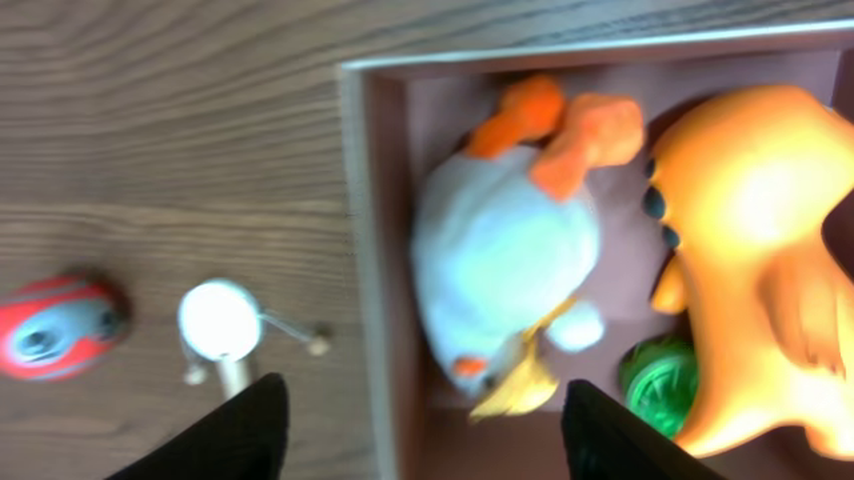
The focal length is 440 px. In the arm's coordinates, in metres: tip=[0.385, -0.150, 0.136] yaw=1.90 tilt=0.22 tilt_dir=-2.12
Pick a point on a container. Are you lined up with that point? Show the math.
Container: at (419, 99)
Spot straight below the gripper: (452, 281)
Offset right in the picture ≈ -0.024 m
Offset up in the picture ≈ 0.065 m
Picture right, in the arm's axes = (cos(yaw), sin(yaw)) = (cos(1.90), sin(1.90)) = (-0.323, 0.946)
Picture up, in the arm's axes = (-sin(yaw), cos(yaw)) = (-0.946, -0.323)
Move = offset right * picture right + offset up * picture up = -0.024 * (-0.323, 0.946) + 0.065 * (-0.946, -0.323) = (-0.054, -0.044) m
New position = tip + move = (0.385, -0.150) + (-0.054, -0.044) = (0.331, -0.194) m
Distance to move = sqrt((-0.054)^2 + (-0.044)^2) = 0.070 m
Lined up (within 0.02 m)? 0.070 >= 0.02, so no
